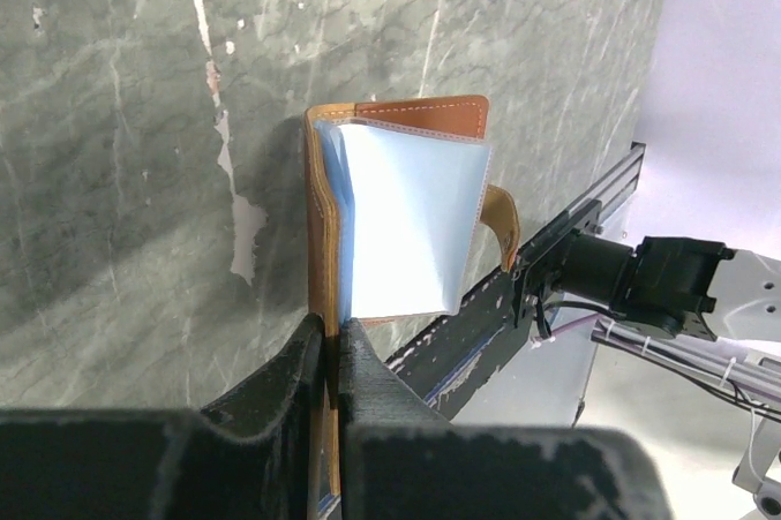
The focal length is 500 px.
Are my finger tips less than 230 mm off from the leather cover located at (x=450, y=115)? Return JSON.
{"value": true}

